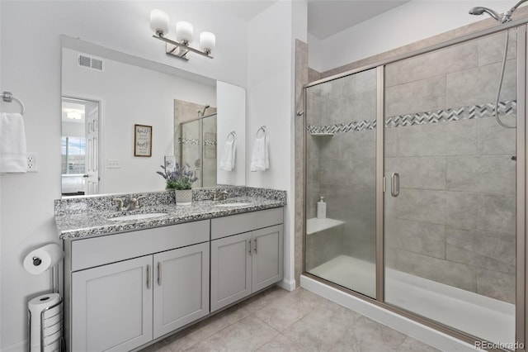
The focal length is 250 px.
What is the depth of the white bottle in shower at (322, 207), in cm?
236.5
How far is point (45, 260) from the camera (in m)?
1.324
